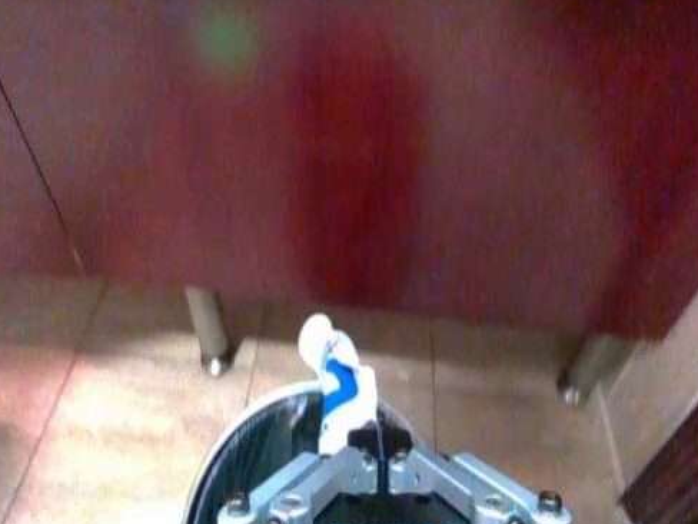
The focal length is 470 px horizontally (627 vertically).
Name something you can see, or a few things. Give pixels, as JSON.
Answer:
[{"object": "blue-and-white tube", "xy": [336, 385]}]

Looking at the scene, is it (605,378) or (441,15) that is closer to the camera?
(441,15)

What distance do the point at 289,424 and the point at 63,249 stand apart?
349mm

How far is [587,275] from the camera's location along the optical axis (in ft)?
1.74

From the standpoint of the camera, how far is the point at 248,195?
0.51 meters

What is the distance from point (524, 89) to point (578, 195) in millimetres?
117

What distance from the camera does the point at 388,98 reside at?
42.2 centimetres

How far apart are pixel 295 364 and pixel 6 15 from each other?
53.8 cm

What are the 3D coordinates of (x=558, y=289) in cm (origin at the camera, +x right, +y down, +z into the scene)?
(24.8, 2.5, 54.9)

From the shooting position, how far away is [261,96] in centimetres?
43.3

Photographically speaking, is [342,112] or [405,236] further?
[405,236]

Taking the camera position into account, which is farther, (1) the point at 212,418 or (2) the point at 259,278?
(1) the point at 212,418

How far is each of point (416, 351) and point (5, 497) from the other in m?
0.66

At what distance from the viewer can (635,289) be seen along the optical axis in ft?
1.77

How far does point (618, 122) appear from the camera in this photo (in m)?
0.41

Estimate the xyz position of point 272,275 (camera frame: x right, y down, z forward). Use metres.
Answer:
(-0.095, 0.013, 0.580)

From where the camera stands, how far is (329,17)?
38.4 cm

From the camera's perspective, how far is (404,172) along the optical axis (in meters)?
0.47
